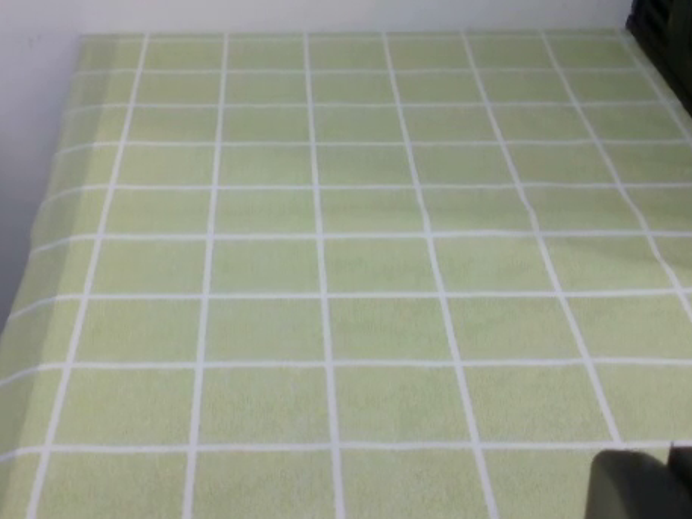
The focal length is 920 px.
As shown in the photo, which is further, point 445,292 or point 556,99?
point 556,99

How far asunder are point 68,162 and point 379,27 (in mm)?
220

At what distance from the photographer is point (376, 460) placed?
302 mm

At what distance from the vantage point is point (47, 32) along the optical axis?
21.38 inches

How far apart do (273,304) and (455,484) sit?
0.347 ft

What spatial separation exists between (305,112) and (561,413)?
0.744ft

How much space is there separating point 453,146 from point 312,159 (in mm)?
71

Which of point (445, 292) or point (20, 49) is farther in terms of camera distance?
point (20, 49)

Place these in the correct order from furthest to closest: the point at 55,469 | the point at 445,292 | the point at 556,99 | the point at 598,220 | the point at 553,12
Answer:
1. the point at 553,12
2. the point at 556,99
3. the point at 598,220
4. the point at 445,292
5. the point at 55,469

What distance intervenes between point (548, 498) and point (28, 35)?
411 millimetres

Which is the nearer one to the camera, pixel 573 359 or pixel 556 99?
pixel 573 359

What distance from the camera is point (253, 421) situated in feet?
1.025

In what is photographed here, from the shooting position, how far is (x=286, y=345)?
34.3 centimetres

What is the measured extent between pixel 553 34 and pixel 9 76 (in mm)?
329

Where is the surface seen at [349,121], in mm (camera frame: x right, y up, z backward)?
(1, 71, -475)

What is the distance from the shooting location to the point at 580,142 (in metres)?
0.468

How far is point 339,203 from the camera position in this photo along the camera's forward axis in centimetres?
41.8

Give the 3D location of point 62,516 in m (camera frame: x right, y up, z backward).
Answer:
(-0.087, -0.079, -0.278)

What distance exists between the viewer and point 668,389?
334 mm

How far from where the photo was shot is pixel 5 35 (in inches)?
21.30

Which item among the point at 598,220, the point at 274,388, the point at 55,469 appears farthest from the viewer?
the point at 598,220

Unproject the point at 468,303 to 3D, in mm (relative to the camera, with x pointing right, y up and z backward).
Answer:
(49, -17, -367)

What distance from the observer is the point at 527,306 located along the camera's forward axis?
14.44 inches
